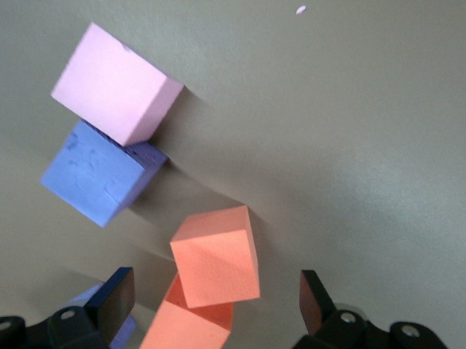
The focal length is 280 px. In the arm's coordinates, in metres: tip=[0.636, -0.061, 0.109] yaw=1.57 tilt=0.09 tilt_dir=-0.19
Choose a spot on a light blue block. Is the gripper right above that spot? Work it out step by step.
Light blue block: at (99, 176)
Where the gripper would land: (223, 246)
Error right in the picture ~ -0.092 m
Error up in the picture ~ 0.056 m
Picture right, in the arm's axes = (cos(yaw), sin(yaw)) = (cos(1.57), sin(1.57)) = (0.001, 1.000)
Picture up, in the arm's axes = (-sin(yaw), cos(yaw)) = (-1.000, 0.001)
Move = error right * picture right + error up * picture up = -0.092 * (0.001, 1.000) + 0.056 * (-1.000, 0.001) = (-0.056, -0.092) m
Target = tip + move = (0.636, -0.061) + (-0.056, -0.092) = (0.580, -0.153) m
Length of the move = sqrt((-0.056)**2 + (-0.092)**2) = 0.108 m
Lined up (within 0.02 m)? 0.108 >= 0.02, so no
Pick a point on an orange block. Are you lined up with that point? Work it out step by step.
Orange block: at (212, 243)
Where the gripper would land: (223, 246)
Error right in the picture ~ -0.008 m
Error up in the picture ~ 0.002 m
Picture right, in the arm's axes = (cos(yaw), sin(yaw)) = (cos(1.57), sin(1.57)) = (0.001, 1.000)
Picture up, in the arm's axes = (-sin(yaw), cos(yaw)) = (-1.000, 0.001)
Move = error right * picture right + error up * picture up = -0.008 * (0.001, 1.000) + 0.002 * (-1.000, 0.001) = (-0.002, -0.008) m
Target = tip + move = (0.636, -0.061) + (-0.002, -0.008) = (0.634, -0.069) m
Length of the move = sqrt((-0.002)**2 + (-0.008)**2) = 0.008 m
Lined up (within 0.02 m)? 0.008 < 0.02, so yes
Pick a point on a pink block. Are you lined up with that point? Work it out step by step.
Pink block: at (112, 87)
Where the gripper would land: (223, 246)
Error right in the picture ~ -0.074 m
Error up in the picture ~ 0.119 m
Picture right, in the arm's axes = (cos(yaw), sin(yaw)) = (cos(1.57), sin(1.57)) = (0.001, 1.000)
Picture up, in the arm's axes = (-sin(yaw), cos(yaw)) = (-1.000, 0.001)
Move = error right * picture right + error up * picture up = -0.074 * (0.001, 1.000) + 0.119 * (-1.000, 0.001) = (-0.119, -0.074) m
Target = tip + move = (0.636, -0.061) + (-0.119, -0.074) = (0.517, -0.135) m
Length of the move = sqrt((-0.119)**2 + (-0.074)**2) = 0.140 m
Lined up (within 0.02 m)? 0.140 >= 0.02, so no
